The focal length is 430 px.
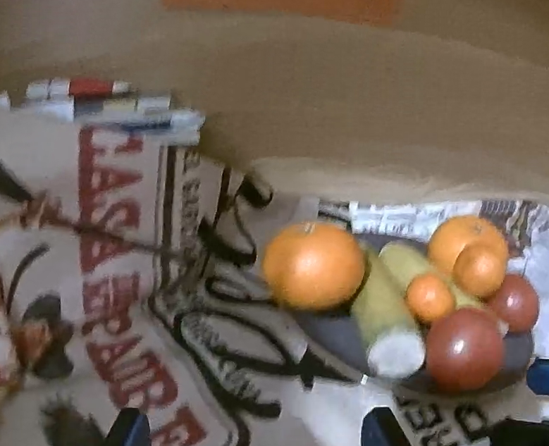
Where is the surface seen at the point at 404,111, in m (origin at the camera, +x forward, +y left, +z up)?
(0.395, -0.123, 0.110)

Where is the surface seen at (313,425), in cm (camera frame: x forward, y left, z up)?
(20.8, -2.1, -10.5)

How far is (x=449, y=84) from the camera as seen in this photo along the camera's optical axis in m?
0.39

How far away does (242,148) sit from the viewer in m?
0.38

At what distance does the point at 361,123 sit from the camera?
0.39 m

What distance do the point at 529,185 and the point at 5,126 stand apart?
0.53 metres

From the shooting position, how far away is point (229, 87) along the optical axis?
1.143 ft

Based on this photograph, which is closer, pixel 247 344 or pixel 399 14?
pixel 247 344

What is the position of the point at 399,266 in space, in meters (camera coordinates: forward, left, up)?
(0.305, -0.091, -0.030)

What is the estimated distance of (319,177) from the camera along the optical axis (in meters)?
0.41

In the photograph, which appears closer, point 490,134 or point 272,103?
point 272,103

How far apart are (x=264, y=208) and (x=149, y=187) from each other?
0.12 metres

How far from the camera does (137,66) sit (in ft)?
1.05

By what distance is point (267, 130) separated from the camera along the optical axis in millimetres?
374

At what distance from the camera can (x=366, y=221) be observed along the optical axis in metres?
0.42

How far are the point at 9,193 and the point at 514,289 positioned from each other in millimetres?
317

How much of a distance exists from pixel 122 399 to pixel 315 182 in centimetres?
26.9

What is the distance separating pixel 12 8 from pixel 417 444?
412mm

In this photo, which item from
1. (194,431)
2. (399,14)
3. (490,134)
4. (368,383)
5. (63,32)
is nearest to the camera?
(194,431)

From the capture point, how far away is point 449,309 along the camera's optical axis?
24.3 centimetres

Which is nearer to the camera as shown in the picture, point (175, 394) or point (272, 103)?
point (175, 394)

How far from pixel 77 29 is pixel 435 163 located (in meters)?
0.36

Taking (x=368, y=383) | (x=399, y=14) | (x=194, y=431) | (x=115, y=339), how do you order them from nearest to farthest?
(x=194, y=431) → (x=368, y=383) → (x=115, y=339) → (x=399, y=14)
